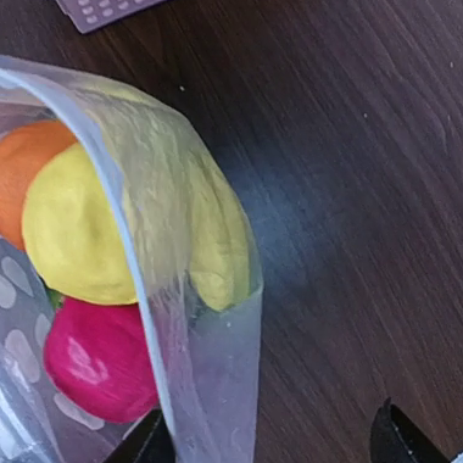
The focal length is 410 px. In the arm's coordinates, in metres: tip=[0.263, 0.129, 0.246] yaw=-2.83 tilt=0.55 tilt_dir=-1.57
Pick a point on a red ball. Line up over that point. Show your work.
Red ball: at (96, 357)
Where the gripper would land: (218, 308)
Offset right in the image ≈ -0.063 m
Offset up in the image ≈ -0.002 m
Image right, in the arm's axes = (cos(yaw), sin(yaw)) = (cos(-2.83), sin(-2.83)) = (-0.952, -0.307)
Image up, in the arm's axes = (-sin(yaw), cos(yaw)) = (0.307, -0.952)
Move = offset right × image right + offset up × image up = -0.063 × (-0.952, -0.307) + (-0.002) × (0.307, -0.952) = (0.059, 0.021) m
Goal = tip + move = (0.263, 0.129) + (0.059, 0.021) = (0.322, 0.150) m
Distance to move = √(0.059² + 0.021²) = 0.063 m
Already lined up (within 0.02 m)? 0.063 ≥ 0.02, so no
